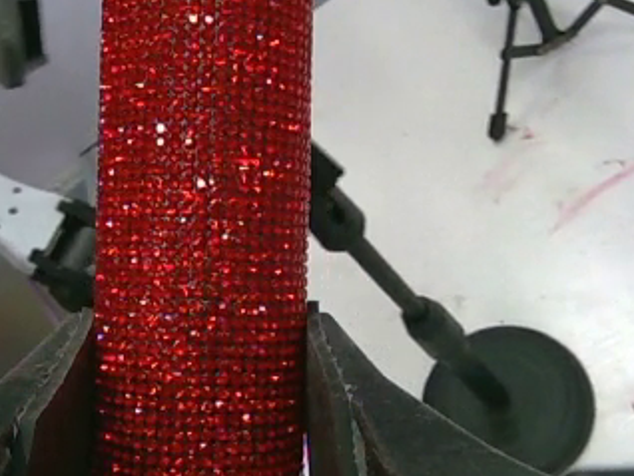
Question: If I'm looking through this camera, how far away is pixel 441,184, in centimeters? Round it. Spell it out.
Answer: sixty-five centimetres

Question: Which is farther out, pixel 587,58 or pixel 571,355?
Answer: pixel 587,58

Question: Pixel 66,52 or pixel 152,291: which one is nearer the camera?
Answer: pixel 152,291

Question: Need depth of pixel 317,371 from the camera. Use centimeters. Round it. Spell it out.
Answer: eleven centimetres

